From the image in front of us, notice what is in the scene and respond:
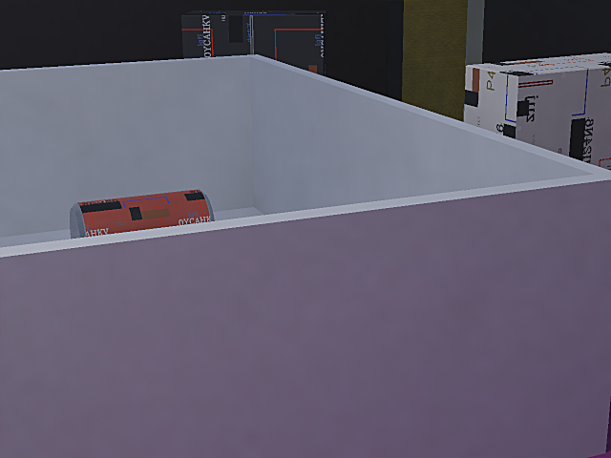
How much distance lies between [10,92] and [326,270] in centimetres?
59.2

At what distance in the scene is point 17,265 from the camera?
422 mm

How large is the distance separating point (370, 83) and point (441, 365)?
3.504 feet

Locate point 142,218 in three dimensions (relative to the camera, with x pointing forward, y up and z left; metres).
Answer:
(0.874, 0.009, 0.144)

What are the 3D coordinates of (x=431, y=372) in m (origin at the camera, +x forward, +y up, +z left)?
(0.522, -0.076, -0.067)

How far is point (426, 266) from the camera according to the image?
503 mm

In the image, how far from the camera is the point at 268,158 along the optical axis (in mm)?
1036

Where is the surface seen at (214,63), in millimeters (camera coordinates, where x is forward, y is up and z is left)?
(1039, 175, 96)

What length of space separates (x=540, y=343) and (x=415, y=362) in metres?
0.079

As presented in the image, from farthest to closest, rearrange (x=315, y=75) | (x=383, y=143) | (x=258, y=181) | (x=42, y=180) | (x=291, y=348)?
(x=258, y=181) > (x=42, y=180) > (x=315, y=75) > (x=383, y=143) > (x=291, y=348)

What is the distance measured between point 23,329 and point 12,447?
0.057 meters

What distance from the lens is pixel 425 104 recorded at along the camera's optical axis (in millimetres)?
4718

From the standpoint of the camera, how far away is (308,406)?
49.8 cm

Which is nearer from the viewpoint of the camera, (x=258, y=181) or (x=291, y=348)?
(x=291, y=348)

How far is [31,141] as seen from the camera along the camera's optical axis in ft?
3.242

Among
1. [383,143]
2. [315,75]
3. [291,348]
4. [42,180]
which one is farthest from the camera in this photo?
[42,180]

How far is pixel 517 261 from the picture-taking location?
0.525 m

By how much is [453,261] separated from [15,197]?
614 mm

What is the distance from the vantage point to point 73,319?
0.438m

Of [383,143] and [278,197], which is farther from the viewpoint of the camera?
[278,197]

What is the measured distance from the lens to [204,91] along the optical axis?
104.3 centimetres

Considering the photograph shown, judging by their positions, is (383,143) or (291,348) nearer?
(291,348)

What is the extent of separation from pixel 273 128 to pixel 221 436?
1.859 ft
